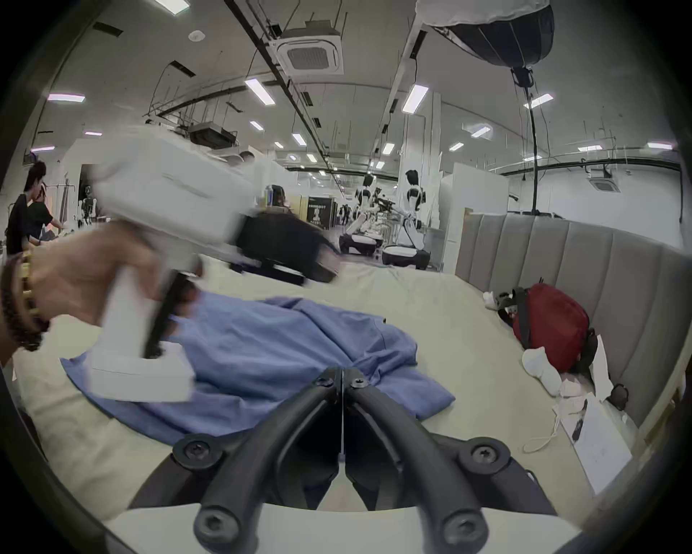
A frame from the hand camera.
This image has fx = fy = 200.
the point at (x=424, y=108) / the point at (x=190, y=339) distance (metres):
7.04
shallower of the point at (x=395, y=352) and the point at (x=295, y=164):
point at (x=395, y=352)
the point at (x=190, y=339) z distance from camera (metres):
0.27
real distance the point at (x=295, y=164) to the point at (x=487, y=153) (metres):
7.00
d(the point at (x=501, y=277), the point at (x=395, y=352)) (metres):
0.63
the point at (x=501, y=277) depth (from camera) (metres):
0.64
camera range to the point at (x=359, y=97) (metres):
4.67
